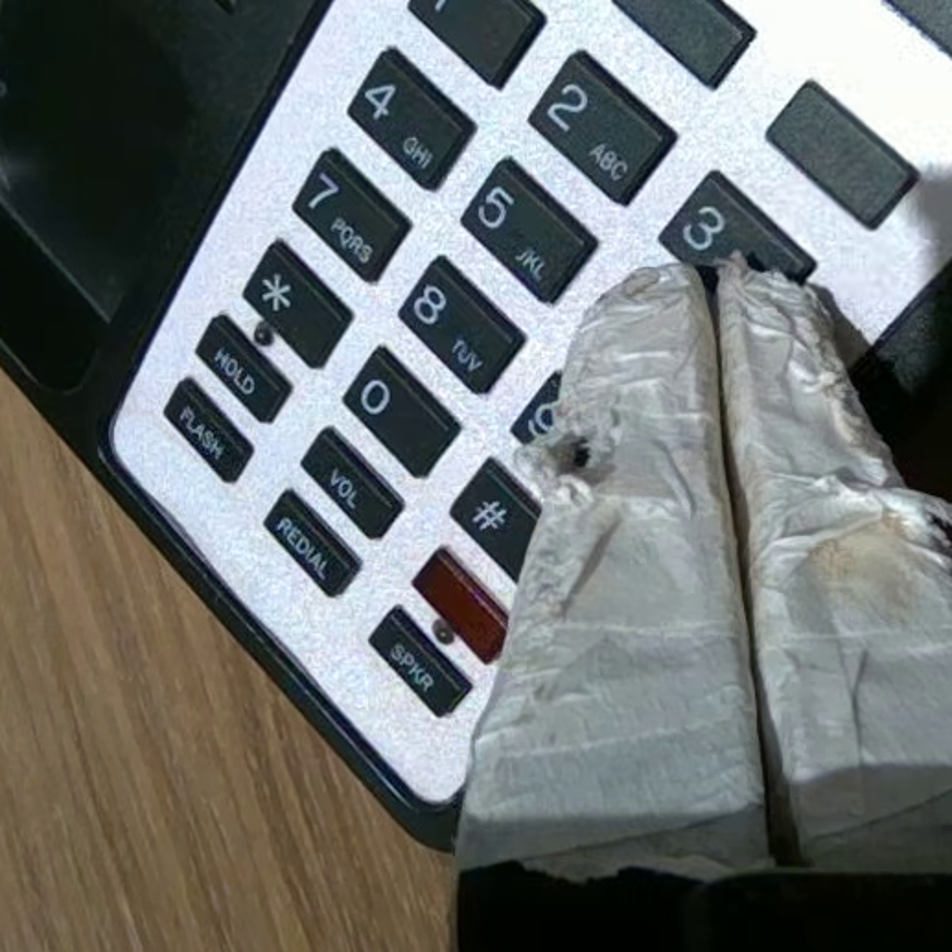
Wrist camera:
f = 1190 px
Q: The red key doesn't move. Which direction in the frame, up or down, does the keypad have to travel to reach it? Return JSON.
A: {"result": "down"}
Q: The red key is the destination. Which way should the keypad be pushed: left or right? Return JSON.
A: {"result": "left"}
